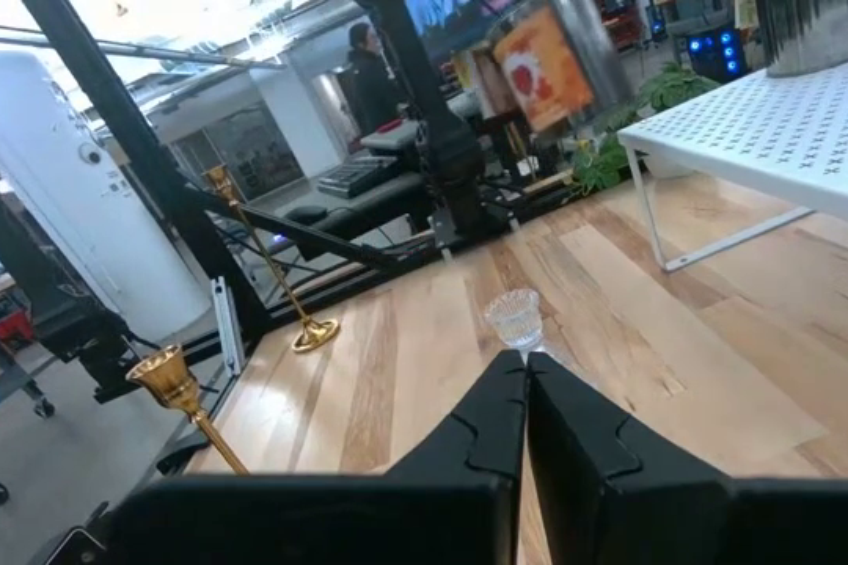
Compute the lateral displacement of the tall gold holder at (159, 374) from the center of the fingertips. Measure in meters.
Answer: 0.193 to the left
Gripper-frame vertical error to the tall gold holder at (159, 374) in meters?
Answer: 0.095 down
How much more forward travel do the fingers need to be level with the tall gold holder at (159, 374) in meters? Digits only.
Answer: 0.157
